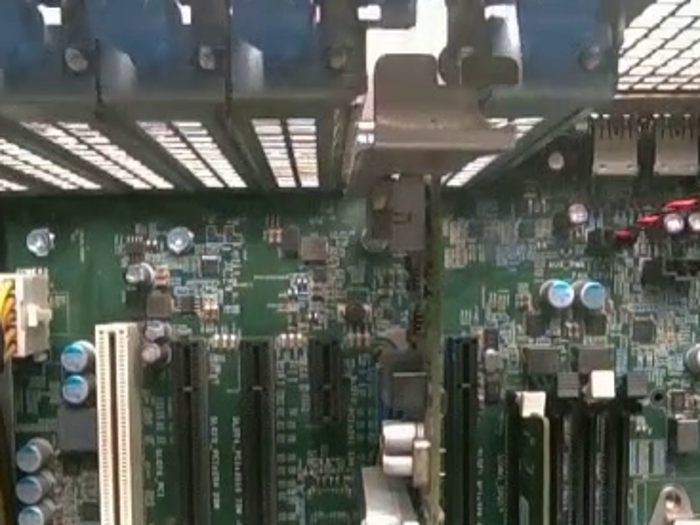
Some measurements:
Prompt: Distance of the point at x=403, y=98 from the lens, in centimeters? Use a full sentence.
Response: Along the camera's viewing axis, the point at x=403, y=98 is 12.7 cm out.

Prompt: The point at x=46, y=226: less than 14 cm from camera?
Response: no

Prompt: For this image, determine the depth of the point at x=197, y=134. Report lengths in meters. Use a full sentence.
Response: Looking through the camera, the point at x=197, y=134 is about 0.146 m away.

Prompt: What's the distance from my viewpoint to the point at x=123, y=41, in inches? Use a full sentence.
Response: Looking through the camera, the point at x=123, y=41 is about 4.5 in away.

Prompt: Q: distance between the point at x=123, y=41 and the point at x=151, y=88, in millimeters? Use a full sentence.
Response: In the real scene, the point at x=123, y=41 and the point at x=151, y=88 are separated by 10 mm, point to point.

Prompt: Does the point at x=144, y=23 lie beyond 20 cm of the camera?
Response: no

